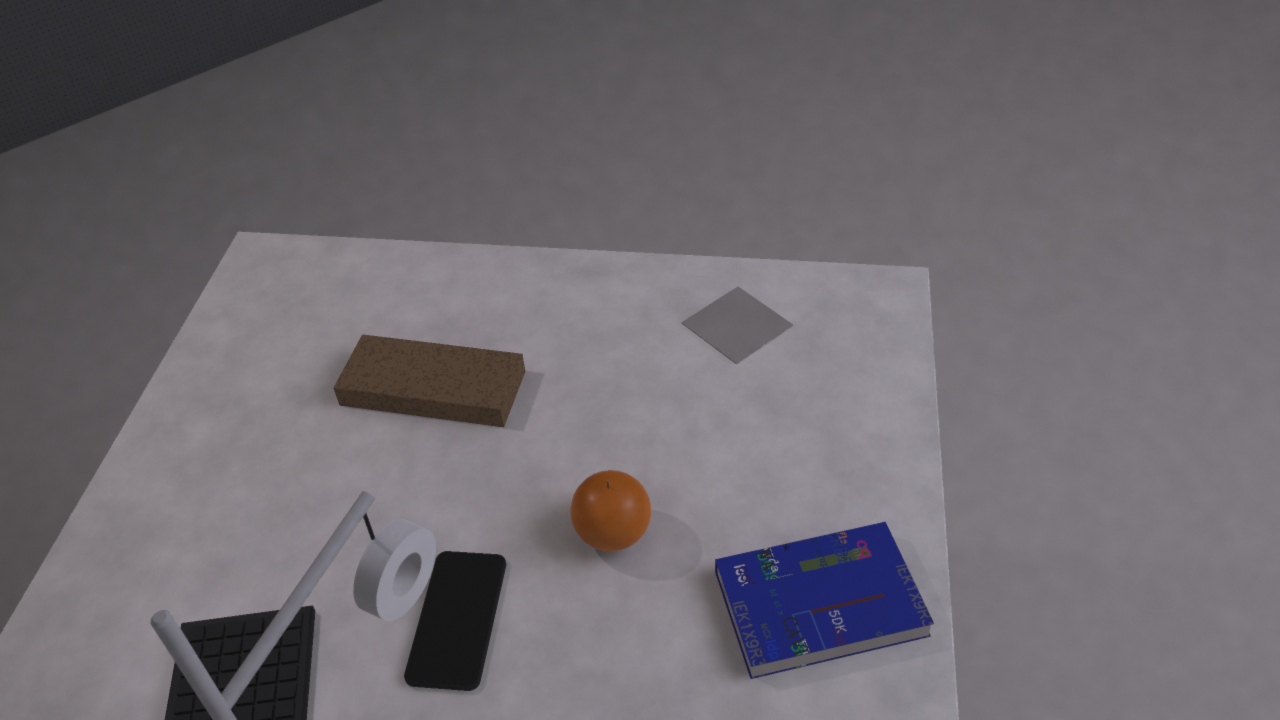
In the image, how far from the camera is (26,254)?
120.15 inches

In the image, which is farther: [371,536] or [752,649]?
[752,649]

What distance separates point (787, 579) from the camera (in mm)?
1127

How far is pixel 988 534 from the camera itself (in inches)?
90.09

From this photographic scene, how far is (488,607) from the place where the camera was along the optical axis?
113.7cm

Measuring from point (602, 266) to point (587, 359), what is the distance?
17.2cm

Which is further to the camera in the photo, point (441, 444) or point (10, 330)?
point (10, 330)

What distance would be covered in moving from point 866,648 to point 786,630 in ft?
0.261

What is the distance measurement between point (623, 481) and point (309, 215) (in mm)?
2213

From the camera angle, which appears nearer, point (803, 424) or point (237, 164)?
point (803, 424)

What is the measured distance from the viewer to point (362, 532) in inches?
48.00

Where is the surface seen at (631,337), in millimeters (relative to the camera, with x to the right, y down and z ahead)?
(-10, -28, 1410)

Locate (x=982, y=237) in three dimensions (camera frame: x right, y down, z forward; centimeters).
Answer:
(87.9, -31.5, 293.0)

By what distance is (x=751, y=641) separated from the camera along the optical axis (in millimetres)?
1081

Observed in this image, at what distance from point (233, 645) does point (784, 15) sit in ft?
10.267

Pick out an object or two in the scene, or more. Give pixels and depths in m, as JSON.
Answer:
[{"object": "phone", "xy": [456, 621], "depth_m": 1.128}]

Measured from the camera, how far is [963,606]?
217.5 centimetres

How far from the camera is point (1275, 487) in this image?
2.339m
